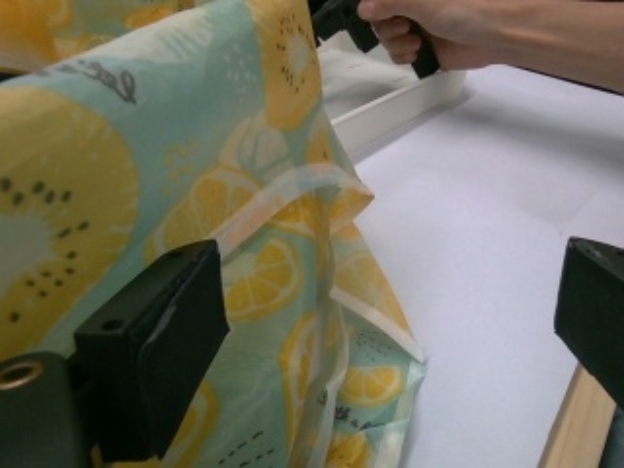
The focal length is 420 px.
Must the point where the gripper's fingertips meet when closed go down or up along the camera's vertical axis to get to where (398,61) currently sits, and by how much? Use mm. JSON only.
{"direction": "up", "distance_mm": 178}

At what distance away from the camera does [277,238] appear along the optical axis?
141 millimetres

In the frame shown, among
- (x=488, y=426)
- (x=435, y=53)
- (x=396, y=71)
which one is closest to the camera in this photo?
(x=488, y=426)

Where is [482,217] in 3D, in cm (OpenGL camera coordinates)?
(12.7, 1.2, -30.5)

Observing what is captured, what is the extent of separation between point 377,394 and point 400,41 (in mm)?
335

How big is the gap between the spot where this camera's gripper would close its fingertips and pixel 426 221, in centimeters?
20.0

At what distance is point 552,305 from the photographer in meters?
0.24

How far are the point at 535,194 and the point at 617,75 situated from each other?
118 millimetres

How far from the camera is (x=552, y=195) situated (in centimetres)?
33.1

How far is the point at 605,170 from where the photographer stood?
0.37m

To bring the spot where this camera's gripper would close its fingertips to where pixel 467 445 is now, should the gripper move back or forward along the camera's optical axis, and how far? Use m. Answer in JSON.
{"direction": "forward", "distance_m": 0.062}

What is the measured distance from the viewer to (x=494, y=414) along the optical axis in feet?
0.61

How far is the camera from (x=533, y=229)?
0.967ft

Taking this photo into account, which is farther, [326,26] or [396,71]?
[396,71]

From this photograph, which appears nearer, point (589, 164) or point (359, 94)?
point (589, 164)

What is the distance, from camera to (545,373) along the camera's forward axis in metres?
0.20

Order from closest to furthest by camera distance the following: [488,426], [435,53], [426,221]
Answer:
[488,426], [426,221], [435,53]

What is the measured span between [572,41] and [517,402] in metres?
0.29

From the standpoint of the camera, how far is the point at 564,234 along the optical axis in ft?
0.96

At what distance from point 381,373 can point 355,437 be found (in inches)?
1.22

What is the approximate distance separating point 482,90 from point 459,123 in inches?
4.68

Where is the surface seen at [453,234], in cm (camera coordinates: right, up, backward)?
(9.9, -0.1, -28.9)

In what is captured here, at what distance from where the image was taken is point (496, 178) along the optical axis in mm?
352

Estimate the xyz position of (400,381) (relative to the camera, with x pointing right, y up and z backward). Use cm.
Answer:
(4.0, -6.5, -18.5)

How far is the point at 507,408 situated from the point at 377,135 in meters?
0.28

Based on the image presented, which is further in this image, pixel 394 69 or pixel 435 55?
pixel 394 69

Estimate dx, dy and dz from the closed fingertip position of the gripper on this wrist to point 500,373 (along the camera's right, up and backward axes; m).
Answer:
(0.074, -0.062, -0.090)
